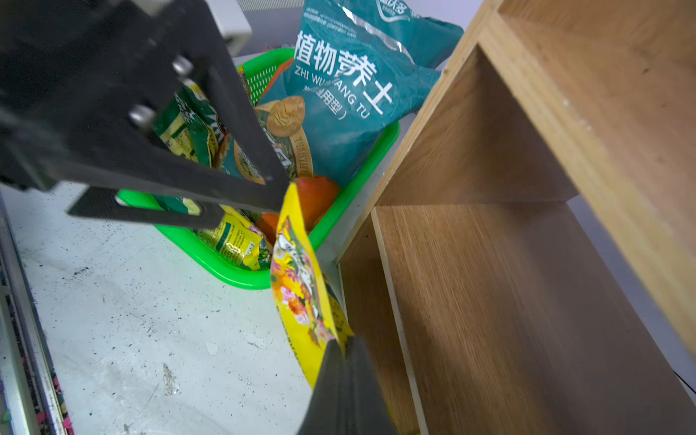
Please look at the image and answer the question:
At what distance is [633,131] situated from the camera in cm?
8.1

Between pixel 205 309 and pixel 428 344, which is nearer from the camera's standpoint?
pixel 428 344

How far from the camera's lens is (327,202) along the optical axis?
317mm

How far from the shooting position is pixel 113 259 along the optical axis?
314 millimetres

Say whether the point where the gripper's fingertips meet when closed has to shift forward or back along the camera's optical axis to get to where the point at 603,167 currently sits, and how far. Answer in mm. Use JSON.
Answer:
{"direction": "back", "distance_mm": 24}

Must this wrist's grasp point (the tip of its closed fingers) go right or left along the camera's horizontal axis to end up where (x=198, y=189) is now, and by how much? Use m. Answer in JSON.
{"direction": "left", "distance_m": 0.056}

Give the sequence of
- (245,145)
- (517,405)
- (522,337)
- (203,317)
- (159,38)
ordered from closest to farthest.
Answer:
(159,38), (245,145), (517,405), (522,337), (203,317)

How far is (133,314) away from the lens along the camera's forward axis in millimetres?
293

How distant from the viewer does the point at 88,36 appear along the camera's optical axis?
67 mm

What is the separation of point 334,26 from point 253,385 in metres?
0.405

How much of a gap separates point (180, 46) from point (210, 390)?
1.057ft

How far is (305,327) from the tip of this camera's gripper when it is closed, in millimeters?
31

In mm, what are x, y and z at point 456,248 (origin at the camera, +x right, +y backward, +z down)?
(108, -234, 32)

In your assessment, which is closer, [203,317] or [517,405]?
[517,405]

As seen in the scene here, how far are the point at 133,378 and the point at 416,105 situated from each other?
0.423 metres

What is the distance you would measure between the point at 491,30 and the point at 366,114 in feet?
0.574

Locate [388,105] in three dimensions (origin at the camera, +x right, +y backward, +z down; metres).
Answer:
(0.050, -0.271, -0.112)

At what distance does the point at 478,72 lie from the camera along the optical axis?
0.418 feet

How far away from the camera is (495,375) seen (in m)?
0.187

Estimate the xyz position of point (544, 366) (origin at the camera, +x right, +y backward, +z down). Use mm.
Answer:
(164, -199, 117)

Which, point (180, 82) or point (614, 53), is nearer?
point (180, 82)

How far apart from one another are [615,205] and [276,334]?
13.15 inches

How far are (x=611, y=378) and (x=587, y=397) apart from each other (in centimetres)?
3.5

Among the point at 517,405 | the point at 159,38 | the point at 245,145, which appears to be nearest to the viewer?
the point at 159,38

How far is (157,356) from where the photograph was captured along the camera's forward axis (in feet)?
0.915

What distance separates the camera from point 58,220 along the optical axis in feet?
1.046

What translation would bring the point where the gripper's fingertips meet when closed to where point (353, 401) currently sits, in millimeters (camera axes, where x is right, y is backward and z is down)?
(2, 30, -3)
